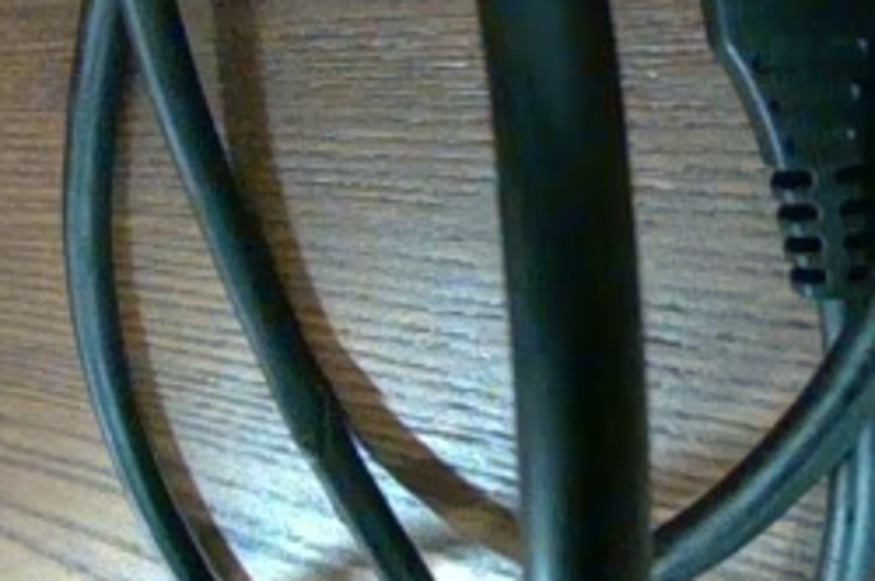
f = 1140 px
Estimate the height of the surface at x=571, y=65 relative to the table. around 37 mm
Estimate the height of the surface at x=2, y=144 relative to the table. around 0 mm
